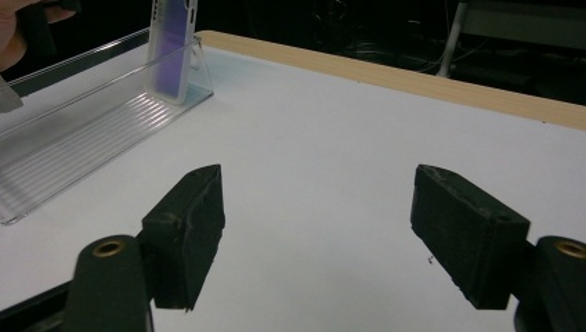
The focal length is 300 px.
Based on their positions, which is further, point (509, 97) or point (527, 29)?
point (527, 29)

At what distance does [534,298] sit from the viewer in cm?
6.3

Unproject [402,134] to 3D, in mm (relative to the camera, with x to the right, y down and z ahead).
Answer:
(113, -32, 305)

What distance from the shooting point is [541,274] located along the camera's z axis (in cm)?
6.0

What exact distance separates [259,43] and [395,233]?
1.463 feet

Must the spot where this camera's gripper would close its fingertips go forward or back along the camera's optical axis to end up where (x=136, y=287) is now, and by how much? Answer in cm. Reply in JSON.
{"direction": "back", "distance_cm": 6.0}

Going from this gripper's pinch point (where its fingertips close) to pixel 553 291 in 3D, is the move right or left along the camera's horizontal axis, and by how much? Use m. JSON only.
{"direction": "right", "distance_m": 0.039}

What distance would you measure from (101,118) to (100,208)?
0.508ft

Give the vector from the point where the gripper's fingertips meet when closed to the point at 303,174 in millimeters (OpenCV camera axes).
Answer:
(2, 0, 163)

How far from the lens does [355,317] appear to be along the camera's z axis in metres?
0.185

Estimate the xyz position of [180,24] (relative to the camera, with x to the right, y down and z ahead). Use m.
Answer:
(-0.130, -0.166, 0.349)

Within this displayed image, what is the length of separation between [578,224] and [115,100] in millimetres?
494

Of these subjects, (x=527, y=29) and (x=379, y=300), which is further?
(x=527, y=29)

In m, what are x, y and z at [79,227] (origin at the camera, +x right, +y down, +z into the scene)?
(-0.178, 0.051, 0.250)

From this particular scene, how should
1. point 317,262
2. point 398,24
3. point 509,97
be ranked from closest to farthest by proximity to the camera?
1. point 317,262
2. point 509,97
3. point 398,24

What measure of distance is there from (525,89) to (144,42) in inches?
34.59

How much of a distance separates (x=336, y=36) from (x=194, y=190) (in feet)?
6.227

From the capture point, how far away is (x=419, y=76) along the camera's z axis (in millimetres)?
423

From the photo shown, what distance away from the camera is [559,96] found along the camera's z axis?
683 mm

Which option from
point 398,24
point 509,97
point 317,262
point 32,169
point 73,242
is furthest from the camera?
point 398,24

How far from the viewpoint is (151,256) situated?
0.222 ft

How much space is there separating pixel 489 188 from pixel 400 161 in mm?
75

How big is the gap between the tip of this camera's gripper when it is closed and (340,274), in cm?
11.7

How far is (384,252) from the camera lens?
215mm

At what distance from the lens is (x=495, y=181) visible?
25.2 centimetres

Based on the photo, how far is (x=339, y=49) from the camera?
182.2cm

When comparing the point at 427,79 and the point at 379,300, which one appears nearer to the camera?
the point at 379,300
